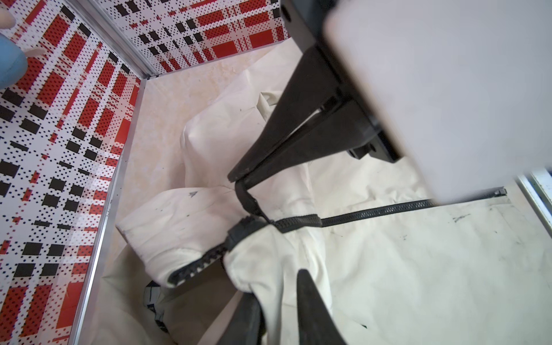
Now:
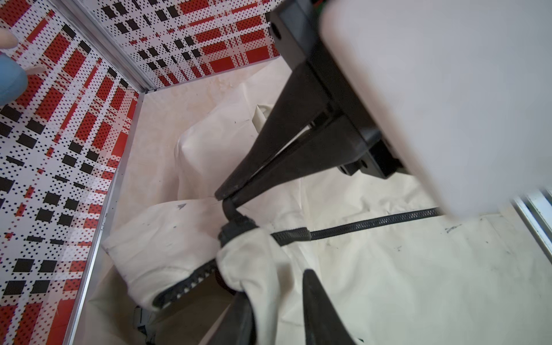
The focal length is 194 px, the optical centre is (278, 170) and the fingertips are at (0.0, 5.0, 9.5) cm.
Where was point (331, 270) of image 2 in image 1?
[335, 257]
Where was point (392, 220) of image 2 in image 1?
[398, 208]
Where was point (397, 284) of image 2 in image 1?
[402, 272]
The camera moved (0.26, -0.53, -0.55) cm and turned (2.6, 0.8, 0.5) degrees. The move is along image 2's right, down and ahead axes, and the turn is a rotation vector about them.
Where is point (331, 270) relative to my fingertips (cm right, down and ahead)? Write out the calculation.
Match in image 1: (335, 257)
Lens distortion: small
With the camera's turn undone = (335, 257) rotated by (-2.6, -0.8, -0.5) degrees = (334, 267)
Parallax in x = 334 − 331 = 3 px, too small to triangulate
Depth by eye ≈ 28.2 cm
Right of the camera ≈ 7.6 cm
Down from the camera ≈ 13.6 cm
Offset = (right, down, depth) − fingertips = (7.6, 13.6, 28.2) − (0.0, 5.0, 9.5) = (7.6, 8.6, 18.7) cm
If I closed now, would that point be between the fingertips? no
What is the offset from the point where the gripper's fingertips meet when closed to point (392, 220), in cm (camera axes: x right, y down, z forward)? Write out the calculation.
Match in image 1: (398, 208)
Lens distortion: small
With the camera's turn undone = (398, 208) rotated by (-2.6, -0.8, -0.5) degrees = (396, 216)
Parallax in x = 396 − 392 = 4 px, too small to triangulate
Depth by eye ≈ 29.4 cm
Right of the camera ≈ 17.2 cm
Down from the camera ≈ 7.0 cm
Offset = (right, down, depth) − fingertips = (17.2, 7.0, 29.4) − (0.0, 5.0, 9.5) = (17.2, 2.0, 19.9) cm
If I closed now, would that point be between the fingertips? no
